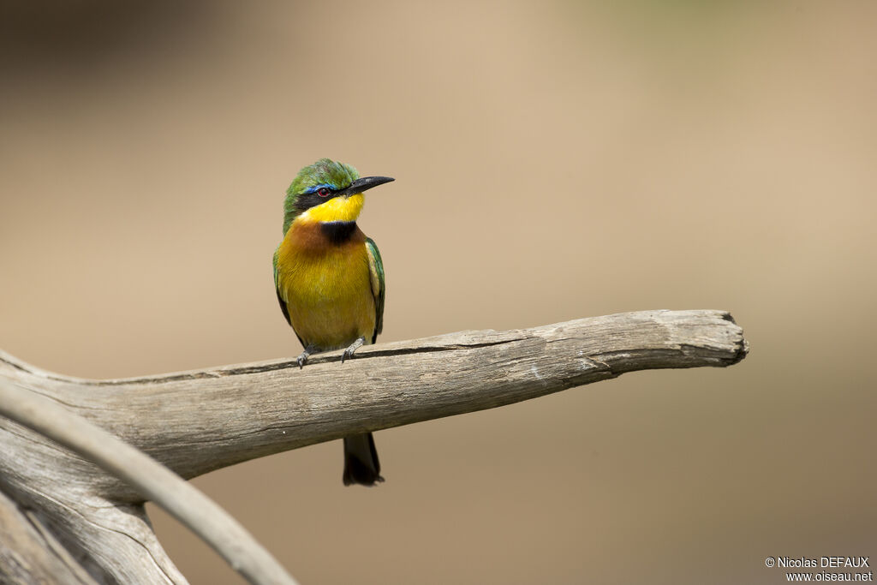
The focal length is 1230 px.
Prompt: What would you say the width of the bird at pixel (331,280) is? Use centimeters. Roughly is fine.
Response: 5 cm

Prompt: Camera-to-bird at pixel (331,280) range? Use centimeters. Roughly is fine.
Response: 53 cm

